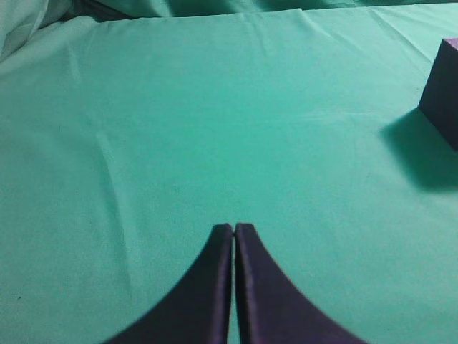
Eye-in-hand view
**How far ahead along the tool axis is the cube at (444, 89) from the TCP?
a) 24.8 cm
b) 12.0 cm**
a) 24.8 cm

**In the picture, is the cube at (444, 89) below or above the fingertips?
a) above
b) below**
a) above

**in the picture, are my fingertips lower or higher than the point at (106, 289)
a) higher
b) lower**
a) higher

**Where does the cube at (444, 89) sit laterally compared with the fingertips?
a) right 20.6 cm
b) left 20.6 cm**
a) right 20.6 cm

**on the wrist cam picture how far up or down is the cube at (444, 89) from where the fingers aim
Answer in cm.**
up 1.3 cm

